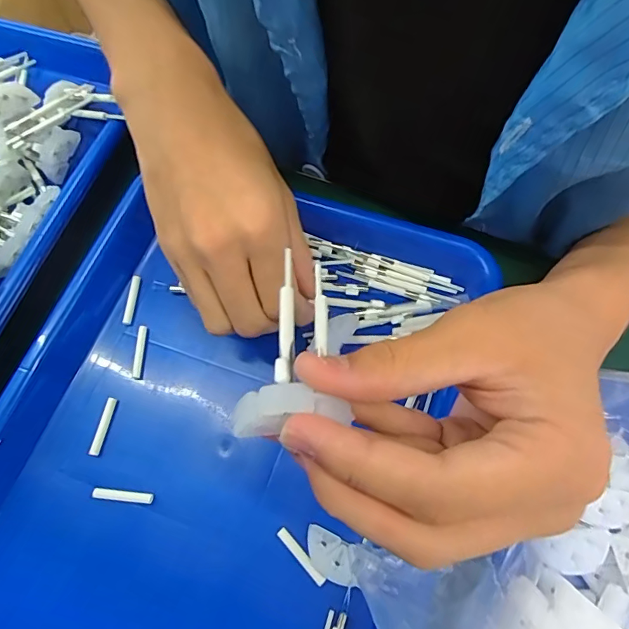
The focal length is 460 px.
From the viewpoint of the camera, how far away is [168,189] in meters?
0.229

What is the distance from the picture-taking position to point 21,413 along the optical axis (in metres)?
0.257

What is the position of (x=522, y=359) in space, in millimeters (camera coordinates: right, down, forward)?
(68, 15, 150)

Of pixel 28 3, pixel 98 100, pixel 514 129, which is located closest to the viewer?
pixel 514 129

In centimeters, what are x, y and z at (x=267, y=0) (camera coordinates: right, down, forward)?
(-2.1, -13.8, 20.1)

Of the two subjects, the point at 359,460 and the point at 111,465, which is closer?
the point at 359,460

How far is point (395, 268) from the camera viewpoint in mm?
298

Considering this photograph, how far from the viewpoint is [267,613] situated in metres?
0.233

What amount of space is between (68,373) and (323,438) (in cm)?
21.3

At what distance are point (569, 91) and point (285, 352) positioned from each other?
135mm

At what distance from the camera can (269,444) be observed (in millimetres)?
266

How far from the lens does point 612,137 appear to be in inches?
7.27

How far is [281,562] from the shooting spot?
241 millimetres

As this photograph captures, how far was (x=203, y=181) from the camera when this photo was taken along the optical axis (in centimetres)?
22.2

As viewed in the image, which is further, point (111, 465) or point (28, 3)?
point (28, 3)

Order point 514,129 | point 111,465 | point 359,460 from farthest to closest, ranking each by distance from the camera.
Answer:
point 111,465, point 514,129, point 359,460

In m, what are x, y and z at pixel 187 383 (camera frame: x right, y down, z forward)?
(-0.078, 0.042, 0.281)

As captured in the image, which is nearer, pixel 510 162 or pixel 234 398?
pixel 510 162

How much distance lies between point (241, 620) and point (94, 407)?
5.72 inches

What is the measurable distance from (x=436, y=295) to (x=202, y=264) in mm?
148

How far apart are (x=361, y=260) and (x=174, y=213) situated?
0.124 m

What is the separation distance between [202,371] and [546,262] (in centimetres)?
24.7

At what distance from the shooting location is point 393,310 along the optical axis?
0.286m
